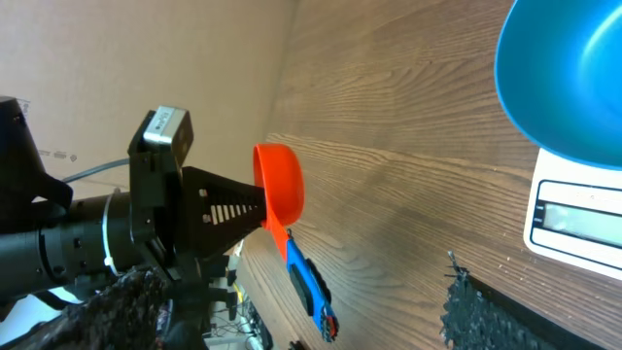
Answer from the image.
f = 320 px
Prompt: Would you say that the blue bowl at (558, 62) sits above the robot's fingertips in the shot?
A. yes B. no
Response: A.

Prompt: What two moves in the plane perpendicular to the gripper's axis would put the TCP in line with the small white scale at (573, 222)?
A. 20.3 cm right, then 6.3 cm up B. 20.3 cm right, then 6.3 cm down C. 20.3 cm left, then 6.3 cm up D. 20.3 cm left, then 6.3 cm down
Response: B.

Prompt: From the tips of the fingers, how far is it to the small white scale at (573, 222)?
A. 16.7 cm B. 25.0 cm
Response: B.

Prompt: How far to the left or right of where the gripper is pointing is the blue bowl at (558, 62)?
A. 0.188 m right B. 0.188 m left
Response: A.

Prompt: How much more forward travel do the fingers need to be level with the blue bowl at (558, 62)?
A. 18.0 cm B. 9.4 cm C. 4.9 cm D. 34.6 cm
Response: A.

